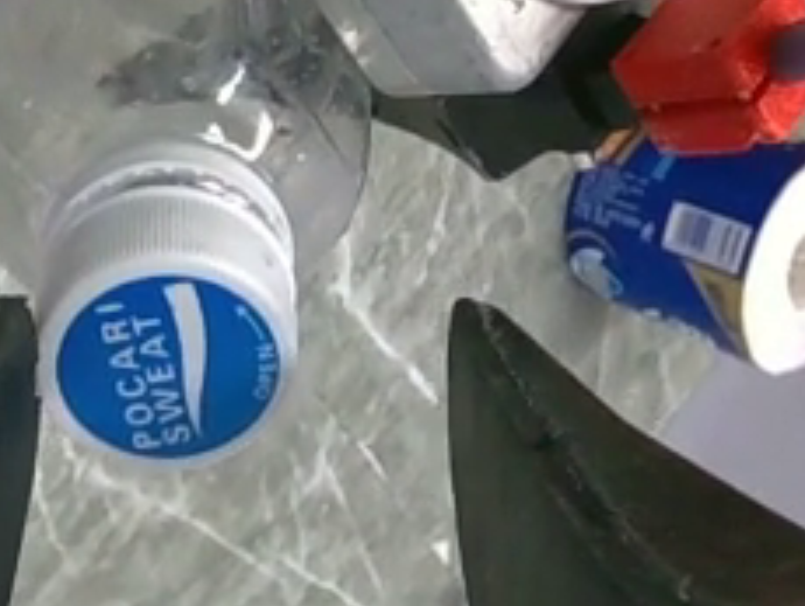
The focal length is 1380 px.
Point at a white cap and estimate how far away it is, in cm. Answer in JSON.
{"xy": [169, 257], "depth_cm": 14.9}
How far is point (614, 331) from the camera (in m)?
0.714
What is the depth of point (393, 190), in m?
0.582
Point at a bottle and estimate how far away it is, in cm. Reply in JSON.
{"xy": [162, 103], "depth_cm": 18.3}
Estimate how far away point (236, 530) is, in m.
0.580
